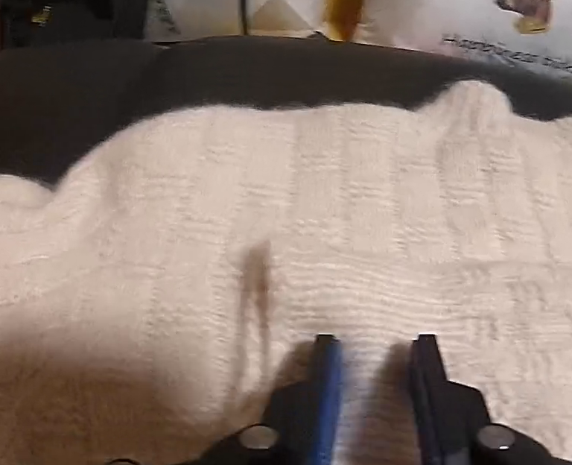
What's the depth to point (462, 318)?
A. 286 millimeters
B. 141 millimeters
B
Between point (348, 130) and point (73, 324), which is at greater depth?
A. point (348, 130)
B. point (73, 324)
A
What's the distance to point (8, 359) from the camera position?
A. 206 millimeters
B. 49 millimeters
C. 127 millimeters
D. 79 millimeters
C
Checking: how far is point (8, 359) from point (80, 124)?
A. 148 millimeters
B. 209 millimeters
C. 295 millimeters
D. 417 millimeters
A
How much distance separates the camera from point (205, 460)?
A. 148 millimeters
B. 295 millimeters
C. 74 millimeters
C
How much distance separates the camera from point (38, 147)?
A. 222 millimeters
B. 384 millimeters
C. 664 millimeters
A
From this vantage point, how far off is point (80, 124)?
A. 152 millimeters
B. 99 millimeters
C. 359 millimeters
D. 234 millimeters
D
Could you tell me how far apart point (348, 130) and point (73, 324) really are?
A. 138 millimeters
B. 31 millimeters
C. 65 millimeters
D. 293 millimeters
A
